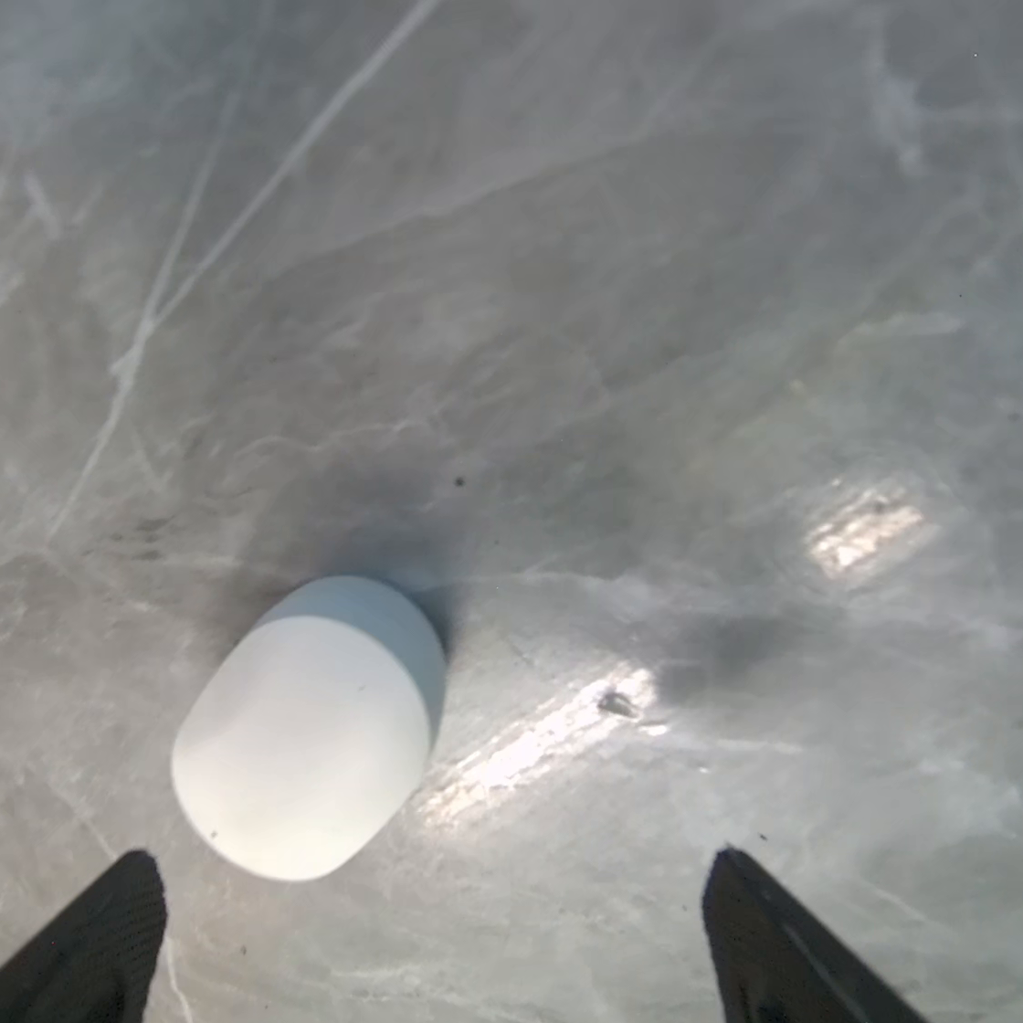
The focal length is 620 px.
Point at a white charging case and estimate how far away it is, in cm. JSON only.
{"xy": [311, 727], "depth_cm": 10.7}
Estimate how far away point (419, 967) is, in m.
0.155
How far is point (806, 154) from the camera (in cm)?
9.0
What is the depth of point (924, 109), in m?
0.085
